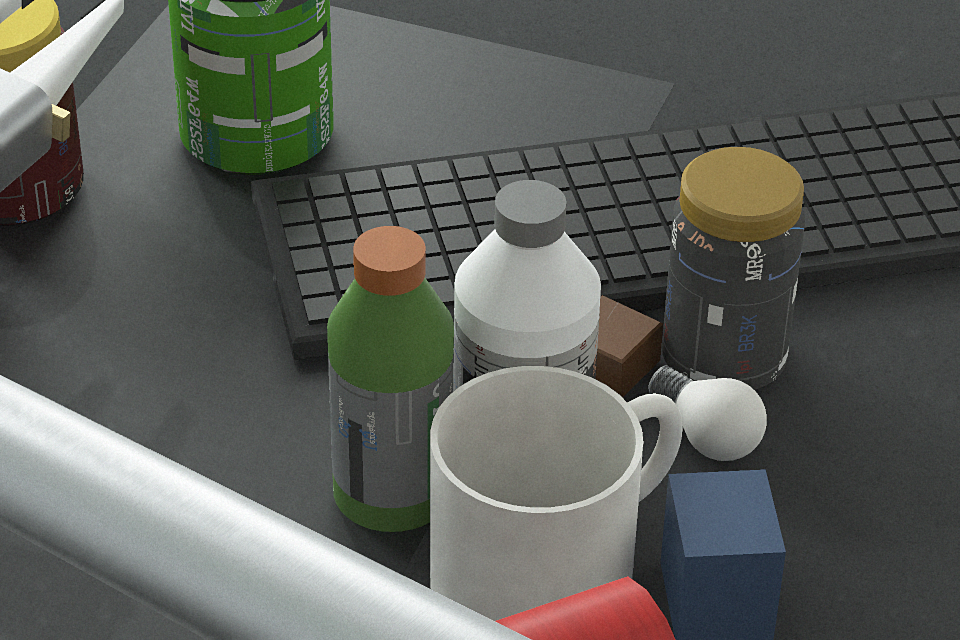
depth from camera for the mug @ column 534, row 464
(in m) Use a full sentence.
The camera sees the mug @ column 534, row 464 at a depth of 1.054 m.
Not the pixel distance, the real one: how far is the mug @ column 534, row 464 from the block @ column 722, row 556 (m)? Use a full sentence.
The estimated distance from the block @ column 722, row 556 to the mug @ column 534, row 464 is 0.110 m.
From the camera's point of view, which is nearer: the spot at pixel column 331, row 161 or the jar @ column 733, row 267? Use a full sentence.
Looking at the spot at pixel column 331, row 161 and the jar @ column 733, row 267, the camera sits closer to the jar @ column 733, row 267.
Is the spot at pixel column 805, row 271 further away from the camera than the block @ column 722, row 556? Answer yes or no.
yes
